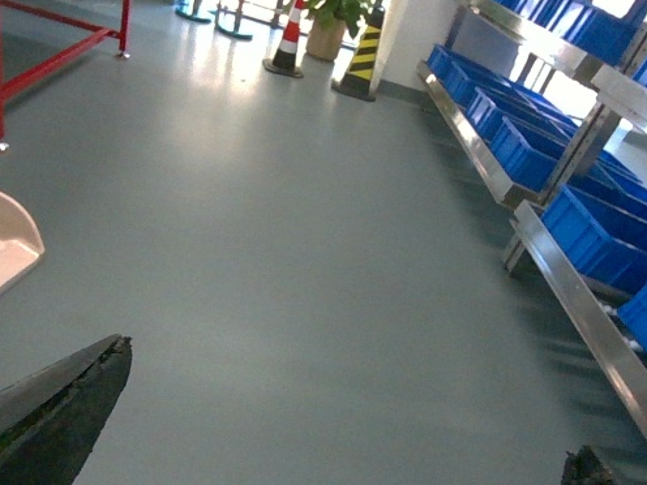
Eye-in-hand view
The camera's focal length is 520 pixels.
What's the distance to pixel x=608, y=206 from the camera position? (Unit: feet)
6.5
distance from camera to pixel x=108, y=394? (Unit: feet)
0.3
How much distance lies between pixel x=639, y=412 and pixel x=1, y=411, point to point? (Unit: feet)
5.1
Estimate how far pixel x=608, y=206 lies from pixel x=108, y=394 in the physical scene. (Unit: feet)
7.2
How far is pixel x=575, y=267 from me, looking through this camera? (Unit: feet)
5.7
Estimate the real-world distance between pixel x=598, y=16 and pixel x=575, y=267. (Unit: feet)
3.2
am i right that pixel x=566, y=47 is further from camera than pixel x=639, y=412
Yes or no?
yes
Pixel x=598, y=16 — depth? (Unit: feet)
6.3
